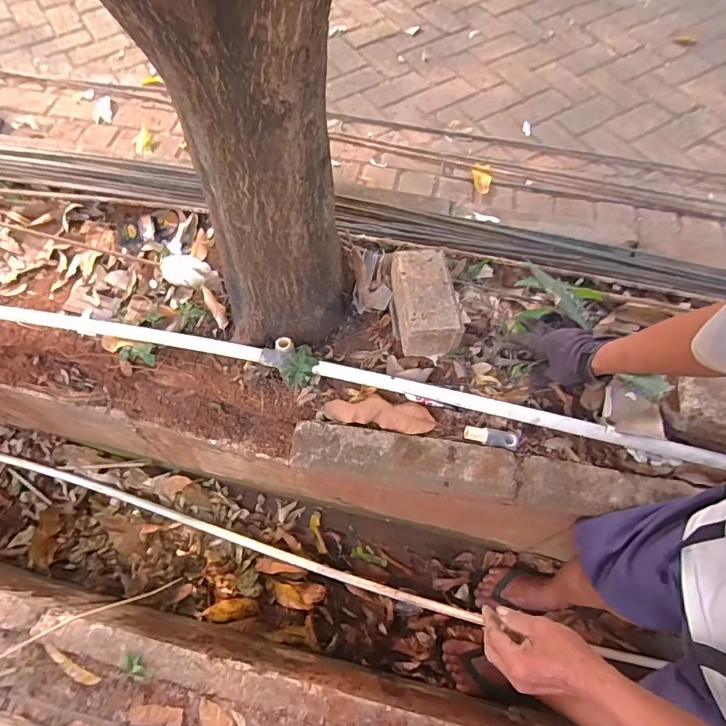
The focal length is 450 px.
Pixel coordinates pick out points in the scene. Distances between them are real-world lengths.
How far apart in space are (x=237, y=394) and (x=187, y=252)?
36.8cm

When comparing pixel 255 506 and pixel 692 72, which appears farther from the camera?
pixel 692 72

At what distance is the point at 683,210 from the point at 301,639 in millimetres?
1462

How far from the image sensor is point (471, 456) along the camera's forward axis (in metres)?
0.76

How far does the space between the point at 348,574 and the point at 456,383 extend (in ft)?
2.08

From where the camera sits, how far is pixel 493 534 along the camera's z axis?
1107 mm

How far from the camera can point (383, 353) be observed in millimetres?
862

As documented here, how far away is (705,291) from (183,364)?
1036 mm

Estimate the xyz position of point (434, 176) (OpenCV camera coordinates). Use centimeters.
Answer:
(19.9, -51.7, 126.3)

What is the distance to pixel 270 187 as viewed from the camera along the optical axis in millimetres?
585

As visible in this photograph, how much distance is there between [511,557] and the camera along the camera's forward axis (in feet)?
3.95

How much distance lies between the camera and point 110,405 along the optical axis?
975 mm

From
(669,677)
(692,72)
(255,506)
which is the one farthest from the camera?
(692,72)

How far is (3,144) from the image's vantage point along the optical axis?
1.07m

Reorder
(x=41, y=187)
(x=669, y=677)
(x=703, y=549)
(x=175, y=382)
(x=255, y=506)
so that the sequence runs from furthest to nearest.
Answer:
(x=255, y=506), (x=41, y=187), (x=175, y=382), (x=669, y=677), (x=703, y=549)

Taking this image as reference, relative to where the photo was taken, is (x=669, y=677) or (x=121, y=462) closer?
(x=669, y=677)

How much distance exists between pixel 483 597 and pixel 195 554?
75.8 centimetres

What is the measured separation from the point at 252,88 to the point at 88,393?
2.579 ft

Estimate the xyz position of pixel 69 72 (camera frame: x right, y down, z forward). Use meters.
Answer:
(-0.901, -0.890, 1.389)

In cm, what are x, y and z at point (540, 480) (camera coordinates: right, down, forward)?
(29.3, 19.4, 74.8)

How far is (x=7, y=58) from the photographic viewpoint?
142.3 centimetres

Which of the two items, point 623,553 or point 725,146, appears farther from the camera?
point 725,146

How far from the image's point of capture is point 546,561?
1.19 meters
